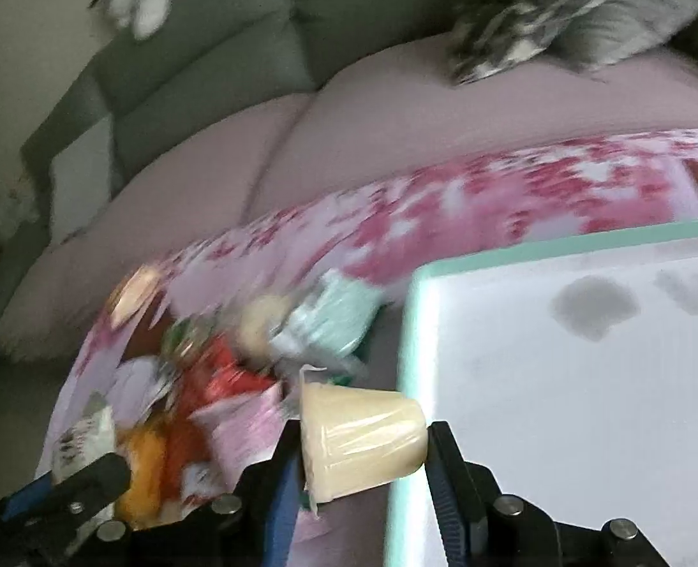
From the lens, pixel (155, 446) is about 27.6 cm away.
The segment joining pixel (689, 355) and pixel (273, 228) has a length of 40.7 cm.
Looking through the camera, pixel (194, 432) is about 28.4 cm away.
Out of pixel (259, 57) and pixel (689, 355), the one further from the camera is pixel (259, 57).
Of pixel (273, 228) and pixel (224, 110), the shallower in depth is pixel (273, 228).
